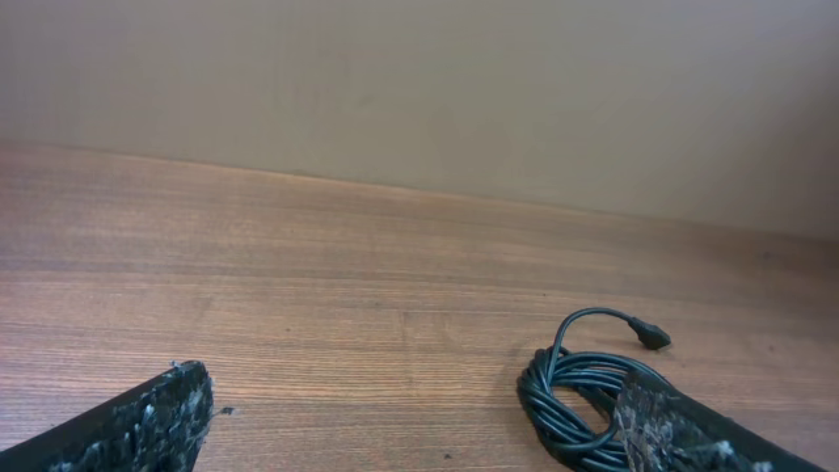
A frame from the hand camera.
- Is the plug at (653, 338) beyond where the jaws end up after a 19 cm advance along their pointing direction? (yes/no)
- Yes.
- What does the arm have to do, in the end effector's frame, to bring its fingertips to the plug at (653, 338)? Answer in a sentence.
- The gripper should go 22.2 cm to the right, 19.1 cm down and 24.7 cm forward.
